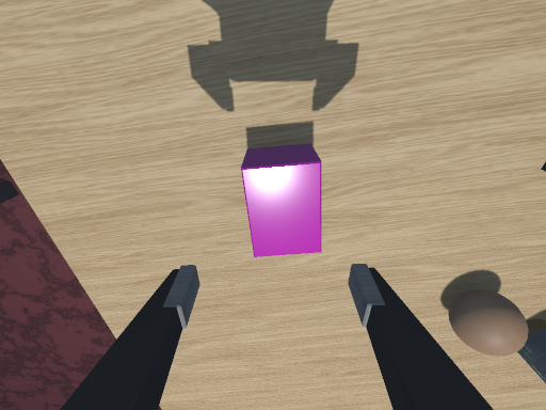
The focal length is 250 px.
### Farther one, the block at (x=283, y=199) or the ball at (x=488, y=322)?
ball

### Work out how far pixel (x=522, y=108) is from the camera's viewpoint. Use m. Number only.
0.212

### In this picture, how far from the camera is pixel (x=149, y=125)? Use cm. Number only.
21.6

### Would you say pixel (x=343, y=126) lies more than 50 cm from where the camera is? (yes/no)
No

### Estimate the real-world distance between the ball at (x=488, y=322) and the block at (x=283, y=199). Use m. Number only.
0.250

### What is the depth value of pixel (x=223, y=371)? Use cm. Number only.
37.3

